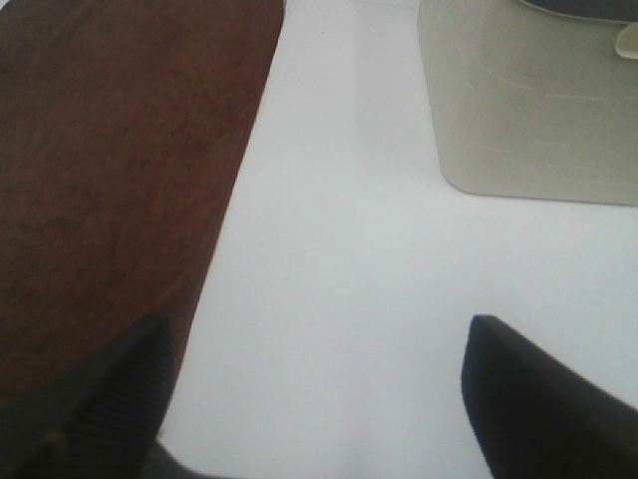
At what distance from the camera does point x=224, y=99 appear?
53.3 cm
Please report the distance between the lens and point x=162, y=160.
47.4 cm
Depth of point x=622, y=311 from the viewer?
40.3 cm
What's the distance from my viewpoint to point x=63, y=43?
57.5 cm
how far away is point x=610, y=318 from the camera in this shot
39.9 cm
